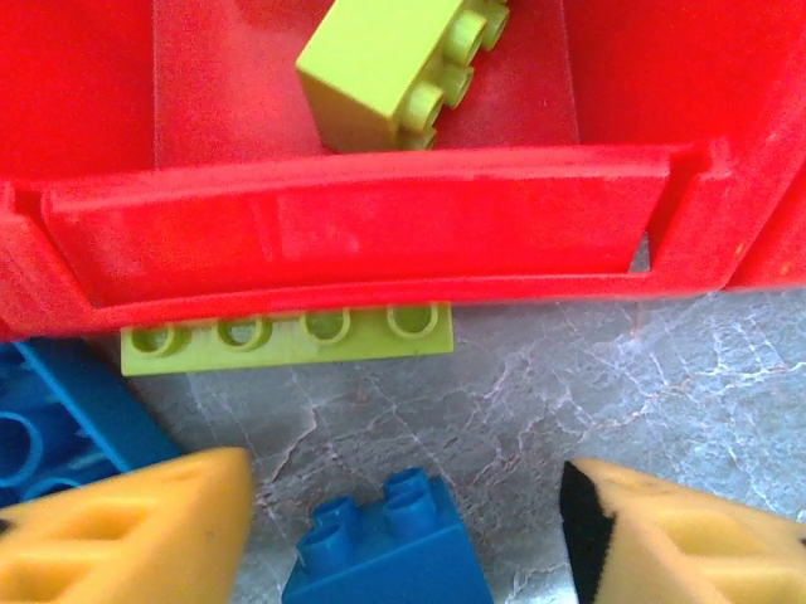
Are my fingertips within 2.2 centimeters of the tray at (x=353, y=232)? Answer: No.
Can you tell how far the lime plate at (x=287, y=337) is from the camera (centimeters)? Tell me briefly. Answer: Close to 9.2 centimeters.
Vertically, in the gripper's view, how far is the lime plate at (x=287, y=337) from the jaws' center line (centimeters)? Tell me briefly. Answer: Move 2.6 centimeters up.
how far to the blue brick at (x=378, y=561) from the fingertips
Report lengths in centimeters. Tell me briefly. Answer: My estimate: 1.9 centimeters.
Before grasping the lime plate at (x=287, y=337), does the gripper need to go left? Answer: Yes.
